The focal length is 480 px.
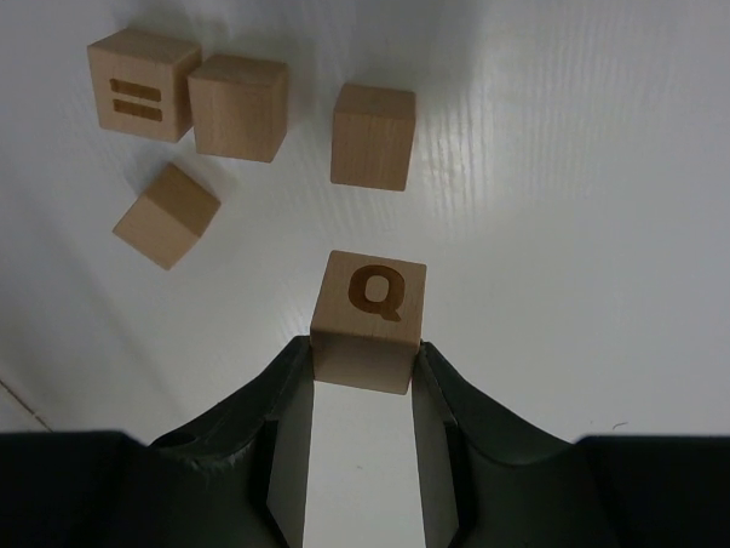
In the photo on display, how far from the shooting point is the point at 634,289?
0.24 meters

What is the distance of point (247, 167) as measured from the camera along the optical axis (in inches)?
8.70

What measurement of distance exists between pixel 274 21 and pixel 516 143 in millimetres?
109

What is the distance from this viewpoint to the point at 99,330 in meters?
0.30

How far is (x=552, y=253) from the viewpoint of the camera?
23.6cm

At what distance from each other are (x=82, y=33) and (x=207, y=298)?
0.459 ft

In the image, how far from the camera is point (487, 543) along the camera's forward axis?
62 millimetres

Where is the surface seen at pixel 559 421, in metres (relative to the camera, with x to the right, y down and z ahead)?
(0.132, 0.100, 0.318)

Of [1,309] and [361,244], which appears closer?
[361,244]

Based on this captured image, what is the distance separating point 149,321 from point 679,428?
0.35 m

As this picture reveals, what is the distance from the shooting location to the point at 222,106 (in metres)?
0.17

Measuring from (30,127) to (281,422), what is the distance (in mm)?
210

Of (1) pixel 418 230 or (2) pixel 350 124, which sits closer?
(2) pixel 350 124

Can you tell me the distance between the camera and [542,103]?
191 millimetres

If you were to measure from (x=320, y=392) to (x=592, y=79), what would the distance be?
23.7 centimetres

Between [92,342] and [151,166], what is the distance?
0.15 m

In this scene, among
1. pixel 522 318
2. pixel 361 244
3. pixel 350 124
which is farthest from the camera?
pixel 522 318

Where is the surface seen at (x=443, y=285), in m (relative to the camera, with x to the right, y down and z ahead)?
(0.042, 0.006, 0.254)

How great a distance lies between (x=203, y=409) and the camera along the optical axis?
34.3 cm

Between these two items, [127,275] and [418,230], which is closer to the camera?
[418,230]

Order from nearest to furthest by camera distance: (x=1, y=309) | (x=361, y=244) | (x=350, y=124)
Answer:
(x=350, y=124) → (x=361, y=244) → (x=1, y=309)

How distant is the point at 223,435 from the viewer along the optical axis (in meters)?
0.07

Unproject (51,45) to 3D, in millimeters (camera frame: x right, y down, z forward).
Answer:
(-127, -92, 194)
